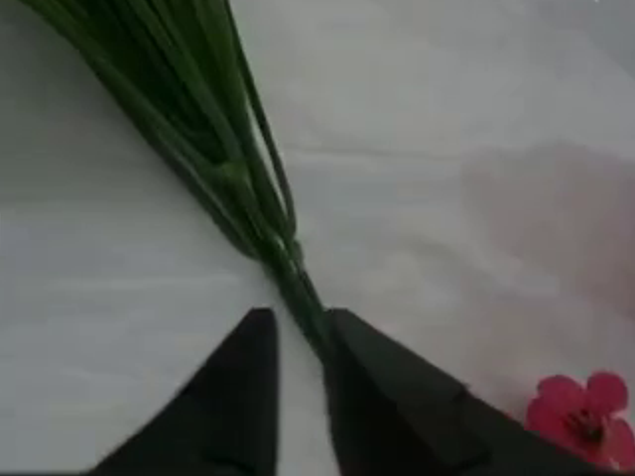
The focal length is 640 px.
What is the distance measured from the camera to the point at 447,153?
0.581 ft

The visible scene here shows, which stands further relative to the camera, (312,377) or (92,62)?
(312,377)

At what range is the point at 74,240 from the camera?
0.137 meters

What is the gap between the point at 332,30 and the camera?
0.146 m

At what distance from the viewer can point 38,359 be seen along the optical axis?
145 mm

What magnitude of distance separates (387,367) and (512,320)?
151 millimetres

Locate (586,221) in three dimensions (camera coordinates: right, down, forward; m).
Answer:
(0.085, -0.006, 0.216)

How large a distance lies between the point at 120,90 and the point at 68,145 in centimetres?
1.8

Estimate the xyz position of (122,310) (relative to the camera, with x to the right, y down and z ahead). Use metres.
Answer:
(-0.047, 0.017, 0.150)

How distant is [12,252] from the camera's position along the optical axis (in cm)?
13.1

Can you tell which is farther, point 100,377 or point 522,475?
point 100,377

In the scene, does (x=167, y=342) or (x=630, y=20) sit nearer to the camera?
(x=167, y=342)

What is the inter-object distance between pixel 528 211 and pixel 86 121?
0.134m

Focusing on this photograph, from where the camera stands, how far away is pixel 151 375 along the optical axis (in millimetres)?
161

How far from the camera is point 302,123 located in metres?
0.152

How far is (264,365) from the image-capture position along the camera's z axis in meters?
0.080

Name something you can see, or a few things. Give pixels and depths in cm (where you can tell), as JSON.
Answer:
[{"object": "red blossom", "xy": [578, 415]}, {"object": "thin green stem", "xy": [288, 264], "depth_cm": 15.8}]

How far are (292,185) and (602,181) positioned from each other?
10.9cm
